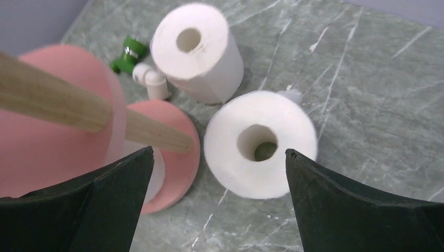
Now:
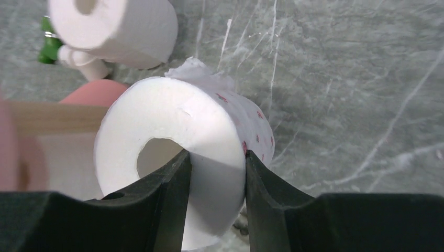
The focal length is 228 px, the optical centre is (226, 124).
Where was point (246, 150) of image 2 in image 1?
moved
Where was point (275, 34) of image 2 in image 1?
[326, 109]
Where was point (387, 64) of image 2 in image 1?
[419, 161]
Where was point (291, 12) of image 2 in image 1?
[343, 95]
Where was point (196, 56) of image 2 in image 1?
hidden
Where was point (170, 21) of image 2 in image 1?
[240, 72]
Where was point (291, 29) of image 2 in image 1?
[341, 108]
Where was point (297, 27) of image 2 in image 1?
[346, 108]
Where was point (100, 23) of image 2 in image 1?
[194, 61]
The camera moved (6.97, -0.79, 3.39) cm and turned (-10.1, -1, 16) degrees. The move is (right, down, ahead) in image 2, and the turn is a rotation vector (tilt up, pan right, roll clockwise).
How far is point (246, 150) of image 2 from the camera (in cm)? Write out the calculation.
Same point in image 1: it moved, so can't triangulate
Estimated depth ≈ 13.6 cm
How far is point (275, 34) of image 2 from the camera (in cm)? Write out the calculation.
Same point in image 1: (326, 109)
Lens distortion: small
Without the rotation = (326, 109) rotated by (10.1, 1, -16) degrees = (321, 39)
Parallax in x = 321 - 275 = 46 px
Pixels from centre = 321 - 226 = 95 px
Depth = (focal length * move right - pixels from centre * move ahead) / parallax = (228 * 6.97 - 95 * 3.39) / 46 = (1589.16 - 322.05) / 46 = 1267.11 / 46 = 27.5 cm
